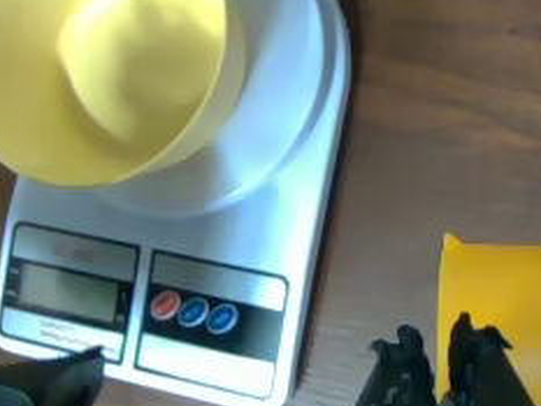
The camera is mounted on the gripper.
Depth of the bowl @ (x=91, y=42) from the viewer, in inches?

Roughly 14.3 in.

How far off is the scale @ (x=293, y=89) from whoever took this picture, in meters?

Roughly 0.330 m.

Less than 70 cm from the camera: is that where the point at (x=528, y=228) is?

Yes.

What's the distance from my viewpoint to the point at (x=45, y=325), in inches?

Roughly 15.2 in.

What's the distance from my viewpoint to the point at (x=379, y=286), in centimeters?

Roughly 34.6 cm.

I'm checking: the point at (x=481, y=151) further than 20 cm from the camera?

Yes.

